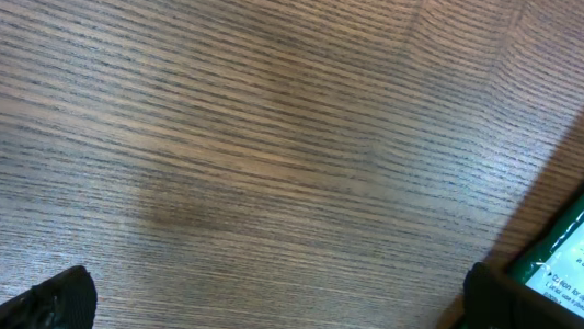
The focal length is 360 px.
Q: How far past the fingertips, in the pointing direction, is the long green packet?
a) 1.5 inches
b) 3.2 inches
c) 0.3 inches
d) 0.7 inches
A: a) 1.5 inches
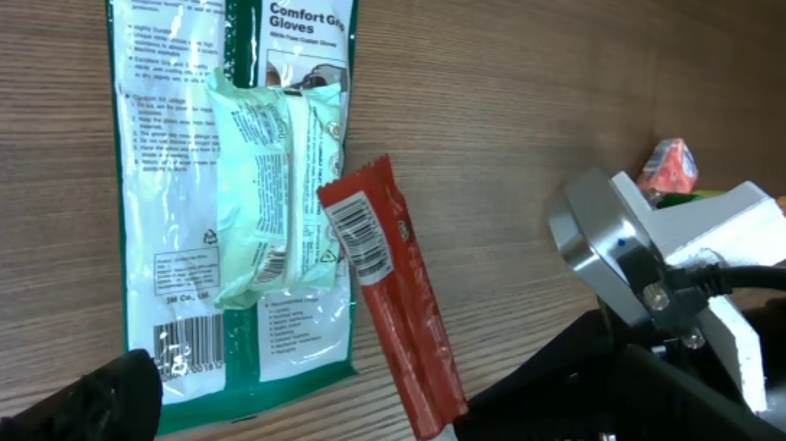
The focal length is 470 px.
Q: How far past the fingertips, in the pointing direction, is the white barcode label located at x=351, y=214?
a) 3.2 inches
b) 1.5 inches
c) 6.9 inches
d) 14.8 inches
A: a) 3.2 inches
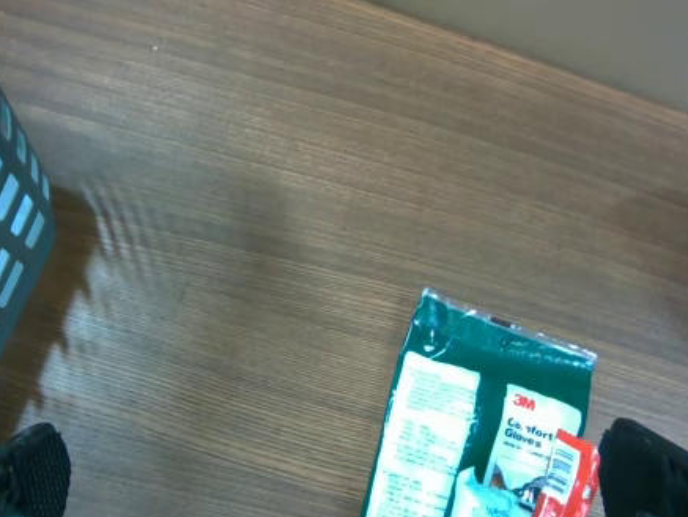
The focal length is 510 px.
Q: How far past the fingertips, in the pointing direction, is the white barcode label located at x=562, y=467?
a) 11.5 inches
b) 6.8 inches
A: b) 6.8 inches
